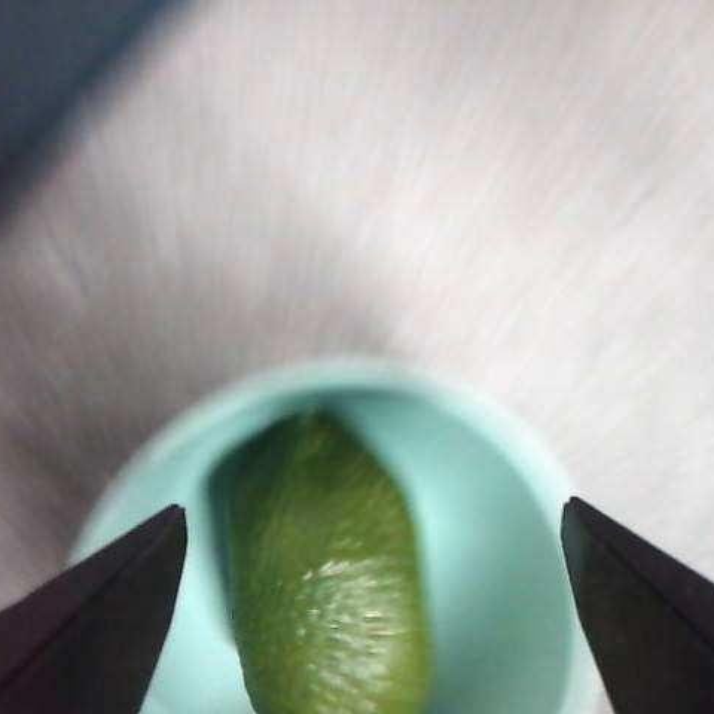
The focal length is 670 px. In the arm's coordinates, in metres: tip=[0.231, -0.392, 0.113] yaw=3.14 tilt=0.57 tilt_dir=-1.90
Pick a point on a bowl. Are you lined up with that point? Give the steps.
Bowl: at (485, 493)
Spot straight below the gripper: (347, 510)
Gap right in the image ≈ 0.039 m
Gap up in the image ≈ 0.003 m
Image right, in the arm's axes = (cos(yaw), sin(yaw)) = (cos(3.14), sin(3.14)) = (-1.000, 0.002)
Image up, in the arm's axes = (-sin(yaw), cos(yaw)) = (-0.002, -1.000)
Move = gap right · image right + gap up · image up = 0.039 · (-1.000, 0.002) + 0.003 · (-0.002, -1.000) = (-0.039, -0.003) m
New position = tip + move = (0.231, -0.392) + (-0.039, -0.003) = (0.192, -0.395) m
Length of the move = √((-0.039)² + (-0.003)²) = 0.039 m
Lined up (within 0.02 m)? 0.039 ≥ 0.02, so no
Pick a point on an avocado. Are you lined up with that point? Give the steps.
Avocado: at (329, 597)
Spot straight below the gripper: (347, 510)
Gap right in the image ≈ -0.004 m
Gap up in the image ≈ -0.020 m
Image right, in the arm's axes = (cos(yaw), sin(yaw)) = (cos(3.14), sin(3.14)) = (-1.000, 0.002)
Image up, in the arm's axes = (-sin(yaw), cos(yaw)) = (-0.002, -1.000)
Move = gap right · image right + gap up · image up = -0.004 · (-1.000, 0.002) + (-0.020) · (-0.002, -1.000) = (0.004, 0.020) m
New position = tip + move = (0.231, -0.392) + (0.004, 0.020) = (0.235, -0.372) m
Length of the move = √(0.004² + 0.020²) = 0.02040 m
Lined up (within 0.02 m)? 0.02040 ≥ 0.02, so no
